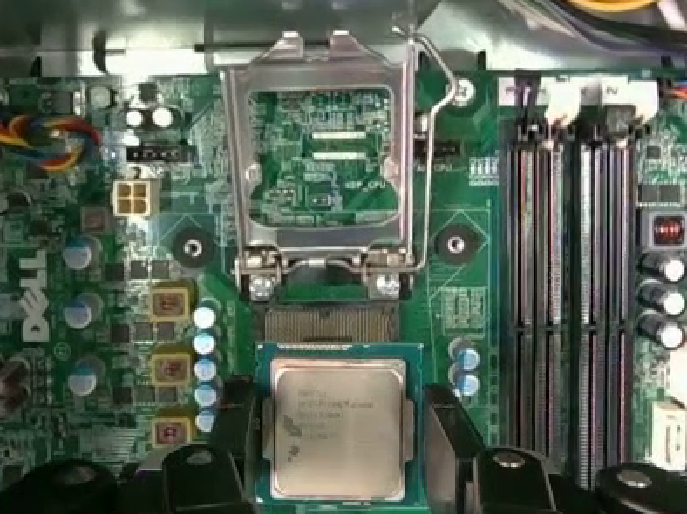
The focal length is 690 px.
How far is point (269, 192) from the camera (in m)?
0.198
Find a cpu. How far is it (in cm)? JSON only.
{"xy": [337, 422], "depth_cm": 15.5}
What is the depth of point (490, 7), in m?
0.205
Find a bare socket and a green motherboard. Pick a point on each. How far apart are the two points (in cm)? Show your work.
Bare socket: at (319, 321), depth: about 19.7 cm
Green motherboard: at (72, 281), depth: about 20.0 cm
Gap across the image: about 7.2 cm
Depth gap = 20.0 - 19.7 = 0.3 cm
Total distance = sqrt(gap across the image^2 + depth gap^2) = sqrt(7.2^2 + 0.3^2) = 7.2 cm
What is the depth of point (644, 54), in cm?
20.1
